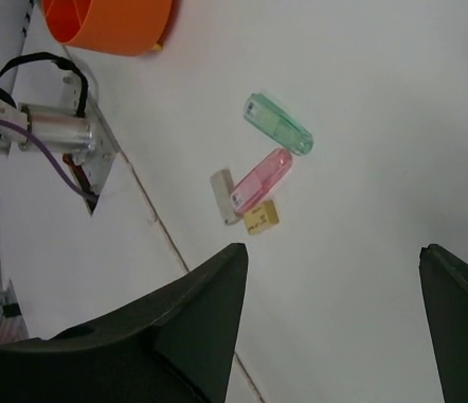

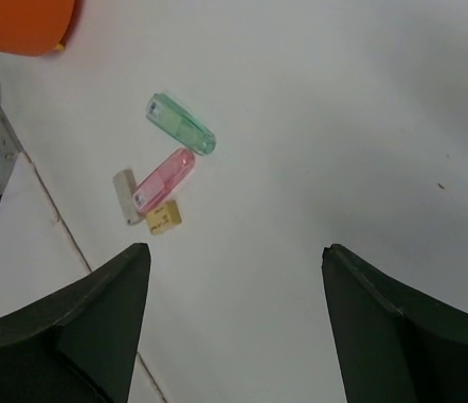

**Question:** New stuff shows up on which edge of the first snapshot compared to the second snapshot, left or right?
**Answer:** left

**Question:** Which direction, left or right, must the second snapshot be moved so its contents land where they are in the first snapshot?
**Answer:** right

